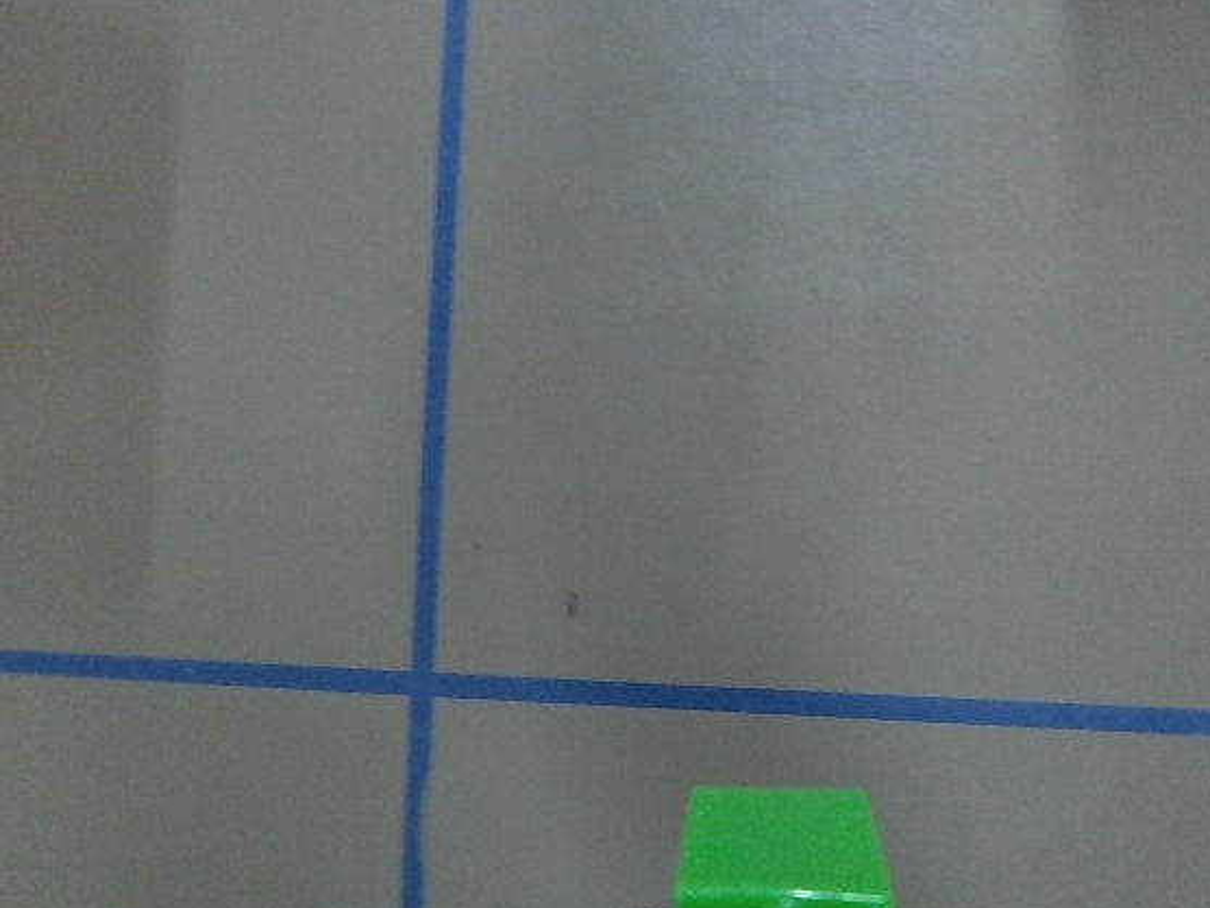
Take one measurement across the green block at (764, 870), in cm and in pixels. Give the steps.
True size: about 3.1 cm
Edges: (680, 870), (886, 870)
Size in pixels = 886 - 680 = 206 px
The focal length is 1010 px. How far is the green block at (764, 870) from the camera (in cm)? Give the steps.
Distance = focal length * true size / size in pixels = 1010 * 3.1 / 206 = 15.2 cm
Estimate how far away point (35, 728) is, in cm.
42.4
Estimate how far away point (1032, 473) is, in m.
0.40
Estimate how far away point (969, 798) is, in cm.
38.9
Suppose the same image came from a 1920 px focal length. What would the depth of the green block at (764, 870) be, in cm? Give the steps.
Distance = focal length * true size / size in pixels = 1920 * 3.1 / 206 = 28.9 cm
